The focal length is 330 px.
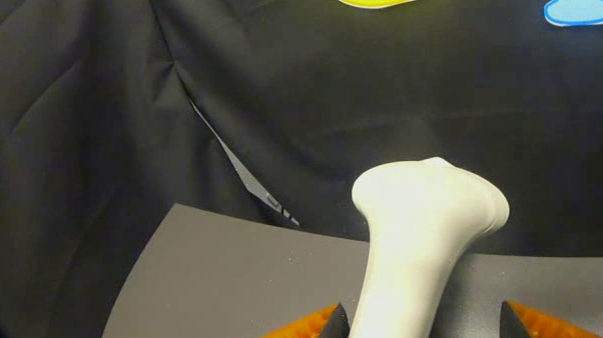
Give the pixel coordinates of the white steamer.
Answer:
(411, 270)

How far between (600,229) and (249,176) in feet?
3.16

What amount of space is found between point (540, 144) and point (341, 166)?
0.48 meters

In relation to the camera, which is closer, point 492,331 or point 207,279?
point 492,331

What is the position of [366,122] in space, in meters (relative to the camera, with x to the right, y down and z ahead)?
(0.138, -0.117, 0.703)

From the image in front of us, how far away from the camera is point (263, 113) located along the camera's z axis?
81.8 centimetres

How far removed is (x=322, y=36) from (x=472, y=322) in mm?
620

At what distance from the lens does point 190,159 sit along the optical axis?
87.8cm

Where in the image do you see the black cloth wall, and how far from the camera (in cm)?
(470, 100), 53.5 cm

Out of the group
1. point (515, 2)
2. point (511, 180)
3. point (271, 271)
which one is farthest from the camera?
point (511, 180)

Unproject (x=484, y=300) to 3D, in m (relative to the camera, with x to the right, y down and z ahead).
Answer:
(0.099, 0.090, 0.153)

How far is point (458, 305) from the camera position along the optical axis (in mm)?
162

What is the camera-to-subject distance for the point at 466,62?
497 mm

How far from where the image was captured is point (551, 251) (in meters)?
0.59

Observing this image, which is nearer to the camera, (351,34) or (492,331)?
(492,331)

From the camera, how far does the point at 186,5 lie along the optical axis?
26.18 inches

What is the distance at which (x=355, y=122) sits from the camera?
2.358 feet

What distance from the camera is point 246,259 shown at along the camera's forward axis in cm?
28.9

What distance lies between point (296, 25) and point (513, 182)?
587 millimetres
